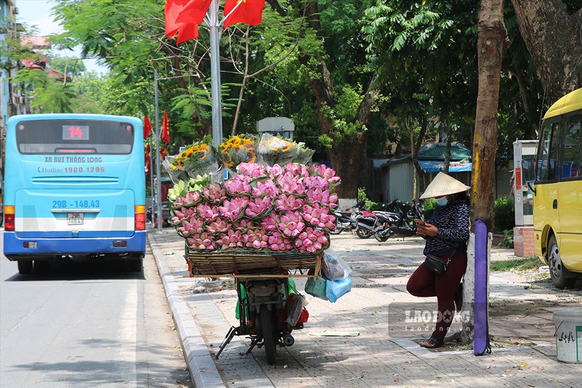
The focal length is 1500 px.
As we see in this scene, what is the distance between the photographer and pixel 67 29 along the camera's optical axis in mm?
39437

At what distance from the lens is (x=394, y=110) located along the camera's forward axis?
43.7 meters

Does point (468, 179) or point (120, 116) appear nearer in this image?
point (120, 116)

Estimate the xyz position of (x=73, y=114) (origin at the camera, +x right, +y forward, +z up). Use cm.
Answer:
(-451, 3109, 165)

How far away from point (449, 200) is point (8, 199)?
17.4 m

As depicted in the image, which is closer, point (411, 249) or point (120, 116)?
point (120, 116)

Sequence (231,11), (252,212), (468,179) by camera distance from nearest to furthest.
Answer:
(252,212)
(231,11)
(468,179)

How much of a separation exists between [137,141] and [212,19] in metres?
5.86

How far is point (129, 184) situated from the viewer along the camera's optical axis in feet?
102

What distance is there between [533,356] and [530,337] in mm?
1768

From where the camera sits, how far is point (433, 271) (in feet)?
45.8

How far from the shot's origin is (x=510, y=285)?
23.6 meters

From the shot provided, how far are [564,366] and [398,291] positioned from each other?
36.8ft

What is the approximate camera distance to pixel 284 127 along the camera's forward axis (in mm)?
33625

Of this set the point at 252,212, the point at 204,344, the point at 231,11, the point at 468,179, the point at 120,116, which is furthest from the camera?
the point at 468,179

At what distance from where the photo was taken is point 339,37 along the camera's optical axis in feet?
182

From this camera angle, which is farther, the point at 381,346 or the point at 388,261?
the point at 388,261

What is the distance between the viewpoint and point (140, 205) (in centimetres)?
3111

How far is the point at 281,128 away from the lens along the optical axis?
3347cm

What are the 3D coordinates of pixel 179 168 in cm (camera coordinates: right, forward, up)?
(-106, 1434, 25)

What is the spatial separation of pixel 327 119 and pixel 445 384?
1718 inches

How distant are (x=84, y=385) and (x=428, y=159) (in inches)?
2275

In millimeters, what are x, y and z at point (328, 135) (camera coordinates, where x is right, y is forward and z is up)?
(1402, 55437, 2164)
